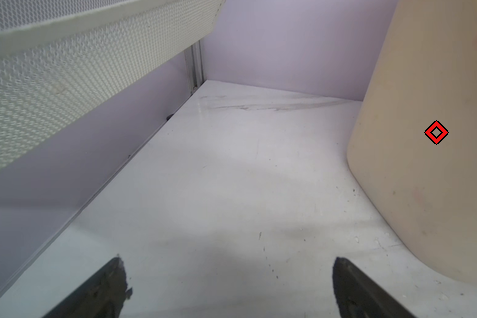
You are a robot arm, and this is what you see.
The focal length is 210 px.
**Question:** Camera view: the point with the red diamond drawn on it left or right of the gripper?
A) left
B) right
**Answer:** B

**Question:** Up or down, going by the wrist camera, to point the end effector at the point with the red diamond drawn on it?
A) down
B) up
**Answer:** B

